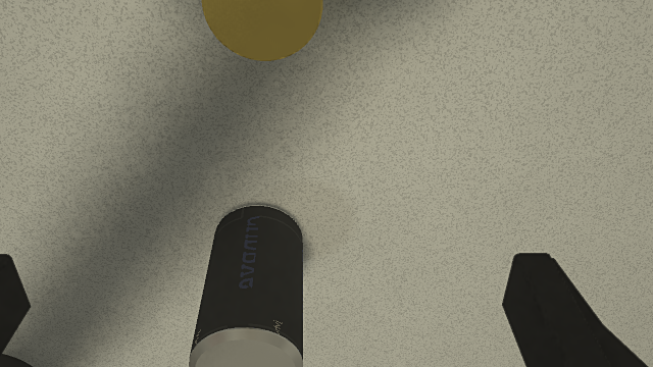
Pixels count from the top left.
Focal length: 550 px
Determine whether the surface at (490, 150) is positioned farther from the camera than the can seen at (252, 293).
yes
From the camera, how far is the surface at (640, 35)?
33.6cm
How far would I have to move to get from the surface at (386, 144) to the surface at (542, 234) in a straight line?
15.3cm
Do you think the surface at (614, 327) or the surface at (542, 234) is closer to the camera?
the surface at (542, 234)
